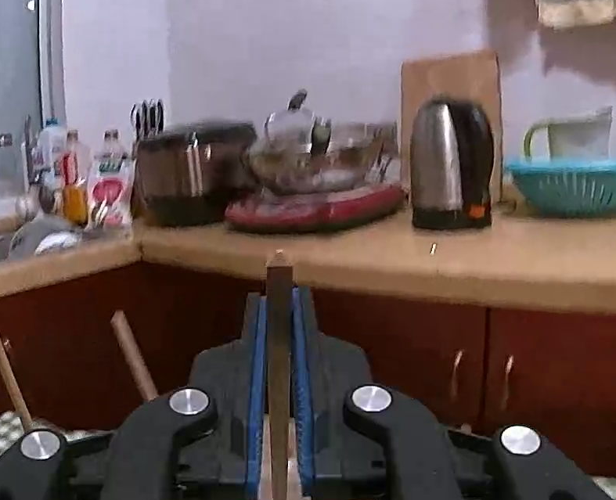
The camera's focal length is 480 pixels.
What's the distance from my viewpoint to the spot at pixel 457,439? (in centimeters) 7.5 cm
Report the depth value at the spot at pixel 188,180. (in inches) 42.1 in
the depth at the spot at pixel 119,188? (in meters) 1.218 m
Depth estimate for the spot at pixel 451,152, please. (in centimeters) 77.7 cm
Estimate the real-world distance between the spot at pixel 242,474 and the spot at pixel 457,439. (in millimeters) 36 mm
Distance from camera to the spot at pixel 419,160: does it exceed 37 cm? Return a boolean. true
